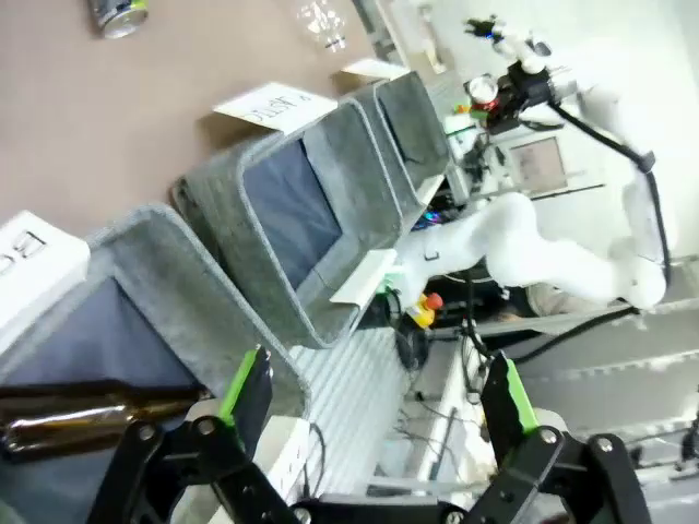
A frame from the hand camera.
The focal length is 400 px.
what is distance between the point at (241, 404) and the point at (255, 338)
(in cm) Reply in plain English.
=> Around 21.6 centimetres.
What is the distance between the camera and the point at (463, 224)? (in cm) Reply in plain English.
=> 84.8 centimetres or so.
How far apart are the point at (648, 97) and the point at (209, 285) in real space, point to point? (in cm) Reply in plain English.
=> About 355.8 centimetres, straight-line.
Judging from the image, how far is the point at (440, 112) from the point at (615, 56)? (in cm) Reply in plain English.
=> approx 197.4 centimetres
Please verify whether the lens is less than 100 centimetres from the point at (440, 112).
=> No
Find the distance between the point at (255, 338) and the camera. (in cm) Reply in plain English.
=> Estimated at 31.9 centimetres.
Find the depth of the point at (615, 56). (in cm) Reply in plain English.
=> It's 232.1 centimetres away.
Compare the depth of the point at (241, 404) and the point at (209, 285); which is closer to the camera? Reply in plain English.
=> The point at (241, 404) is nearer.
